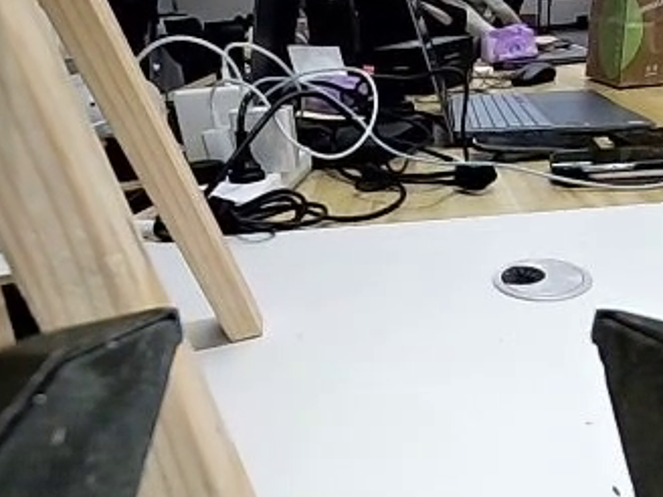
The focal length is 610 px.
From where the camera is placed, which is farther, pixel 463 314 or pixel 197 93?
pixel 197 93

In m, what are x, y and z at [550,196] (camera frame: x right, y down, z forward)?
(0.201, -0.047, 0.548)

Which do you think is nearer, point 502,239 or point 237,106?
point 502,239

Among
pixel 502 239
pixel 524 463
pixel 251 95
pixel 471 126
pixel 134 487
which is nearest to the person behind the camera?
pixel 134 487

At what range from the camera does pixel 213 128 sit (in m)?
0.642

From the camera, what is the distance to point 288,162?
25.22 inches

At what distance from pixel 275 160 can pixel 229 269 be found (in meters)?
0.318

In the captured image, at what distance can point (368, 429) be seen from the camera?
255 mm

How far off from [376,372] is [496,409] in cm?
6.4

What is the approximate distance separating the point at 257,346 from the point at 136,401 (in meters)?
0.249

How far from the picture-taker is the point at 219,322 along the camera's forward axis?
1.199ft

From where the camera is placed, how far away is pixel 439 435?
0.803 ft

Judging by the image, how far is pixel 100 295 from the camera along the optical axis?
12.4 cm

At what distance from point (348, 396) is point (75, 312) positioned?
0.174 m

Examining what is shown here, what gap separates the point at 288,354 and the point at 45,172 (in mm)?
214

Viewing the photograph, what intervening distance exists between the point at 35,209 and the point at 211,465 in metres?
0.063

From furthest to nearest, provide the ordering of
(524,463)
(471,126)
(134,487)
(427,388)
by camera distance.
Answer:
1. (471,126)
2. (427,388)
3. (524,463)
4. (134,487)

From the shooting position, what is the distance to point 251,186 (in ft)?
1.924

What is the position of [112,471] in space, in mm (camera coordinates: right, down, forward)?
(-28, 29, 80)

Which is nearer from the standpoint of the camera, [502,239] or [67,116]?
[67,116]

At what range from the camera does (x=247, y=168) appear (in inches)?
24.16

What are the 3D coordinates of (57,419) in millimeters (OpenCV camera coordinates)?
(-30, 19, 69)

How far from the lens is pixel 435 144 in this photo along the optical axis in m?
0.770
